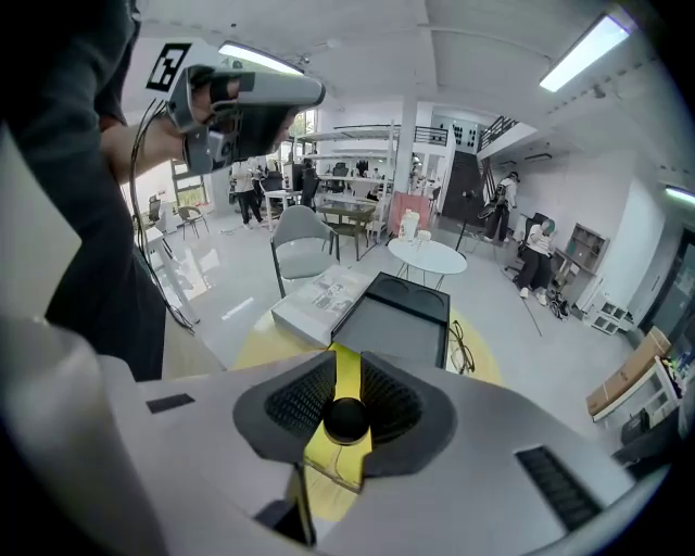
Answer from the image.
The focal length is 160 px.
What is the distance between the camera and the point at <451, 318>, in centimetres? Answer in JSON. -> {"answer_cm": 40.4}
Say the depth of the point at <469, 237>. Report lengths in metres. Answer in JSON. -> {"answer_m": 2.751}
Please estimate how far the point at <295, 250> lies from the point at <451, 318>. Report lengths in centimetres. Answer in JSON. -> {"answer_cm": 245.2}
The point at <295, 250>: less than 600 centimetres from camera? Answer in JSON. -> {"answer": true}
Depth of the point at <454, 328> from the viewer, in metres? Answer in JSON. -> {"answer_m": 0.377}
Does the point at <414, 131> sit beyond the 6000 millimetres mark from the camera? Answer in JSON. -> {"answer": false}
